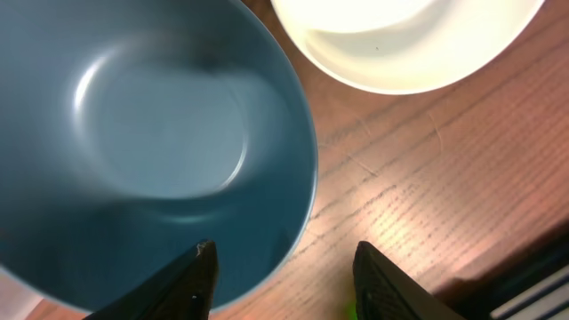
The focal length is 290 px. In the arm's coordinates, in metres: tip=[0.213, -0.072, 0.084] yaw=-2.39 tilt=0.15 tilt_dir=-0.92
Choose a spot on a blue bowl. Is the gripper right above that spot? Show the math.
Blue bowl: at (158, 139)
Going straight down, the gripper lands at: (280, 192)
Offset right in the picture ≈ -0.079 m
Offset up in the picture ≈ 0.021 m
Picture right, in the arm's axes = (cos(yaw), sin(yaw)) = (cos(-2.39), sin(-2.39)) = (-0.731, -0.683)
Picture up, in the arm's axes = (-sin(yaw), cos(yaw)) = (0.683, -0.731)
Move = offset right × picture right + offset up × picture up = -0.079 × (-0.731, -0.683) + 0.021 × (0.683, -0.731) = (0.072, 0.039) m
Target = tip + move = (0.213, -0.072) + (0.072, 0.039) = (0.285, -0.033) m
Length of the move = √(0.072² + 0.039²) = 0.082 m
Lined up (within 0.02 m)? 0.082 ≥ 0.02, so no
